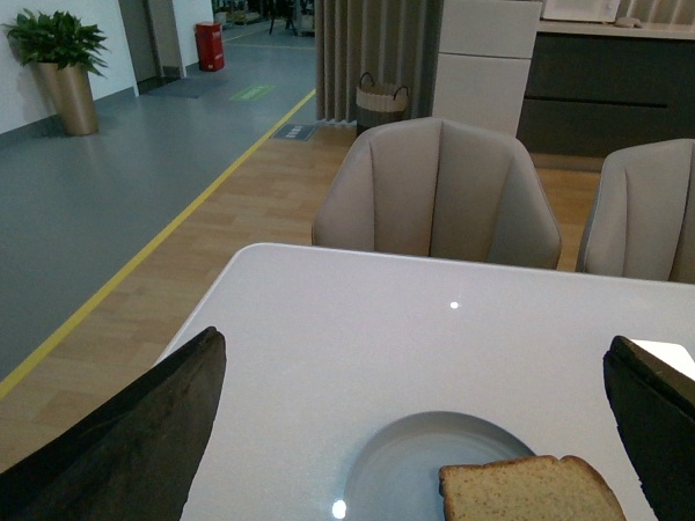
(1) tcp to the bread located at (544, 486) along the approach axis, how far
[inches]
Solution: About 6.4 in.
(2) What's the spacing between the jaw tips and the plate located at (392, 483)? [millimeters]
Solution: About 388 mm.
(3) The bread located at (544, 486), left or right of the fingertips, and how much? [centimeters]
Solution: 14.2 cm right.
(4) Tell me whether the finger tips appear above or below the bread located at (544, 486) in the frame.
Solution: Above.
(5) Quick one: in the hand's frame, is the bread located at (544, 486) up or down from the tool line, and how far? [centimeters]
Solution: 30.5 cm down.
